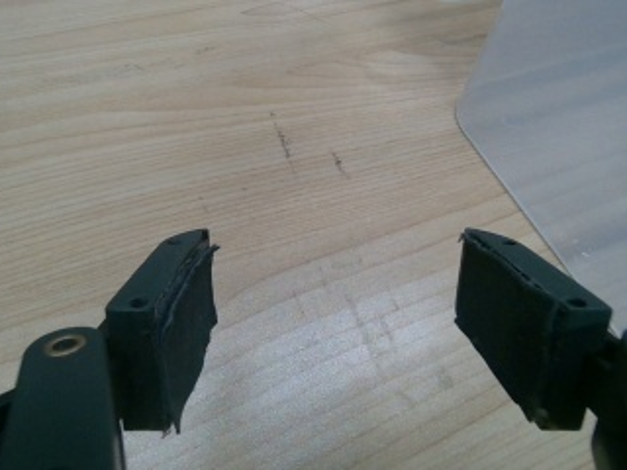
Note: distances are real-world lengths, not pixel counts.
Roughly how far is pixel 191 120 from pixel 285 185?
58 millimetres

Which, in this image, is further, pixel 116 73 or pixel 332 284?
pixel 116 73

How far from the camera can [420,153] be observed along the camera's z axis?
0.671 feet

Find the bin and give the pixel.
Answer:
(602, 128)

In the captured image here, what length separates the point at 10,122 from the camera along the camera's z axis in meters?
0.190

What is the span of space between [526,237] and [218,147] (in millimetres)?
142

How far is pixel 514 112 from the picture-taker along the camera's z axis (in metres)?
0.181

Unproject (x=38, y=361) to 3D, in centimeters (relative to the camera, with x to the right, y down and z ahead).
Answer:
(-4.1, 1.9, 6.1)

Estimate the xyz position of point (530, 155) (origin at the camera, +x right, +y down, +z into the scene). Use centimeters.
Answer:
(9.0, -3.3, 18.1)

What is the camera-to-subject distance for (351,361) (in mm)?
153

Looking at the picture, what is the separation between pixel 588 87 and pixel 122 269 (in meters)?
0.180

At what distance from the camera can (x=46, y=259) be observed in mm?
160

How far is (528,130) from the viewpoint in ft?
0.584

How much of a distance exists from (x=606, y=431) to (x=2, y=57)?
0.277 meters

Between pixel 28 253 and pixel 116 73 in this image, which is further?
pixel 116 73

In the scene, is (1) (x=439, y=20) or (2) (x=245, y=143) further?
(1) (x=439, y=20)

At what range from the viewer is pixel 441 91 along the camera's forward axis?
227 mm

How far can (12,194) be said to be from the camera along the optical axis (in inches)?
6.77
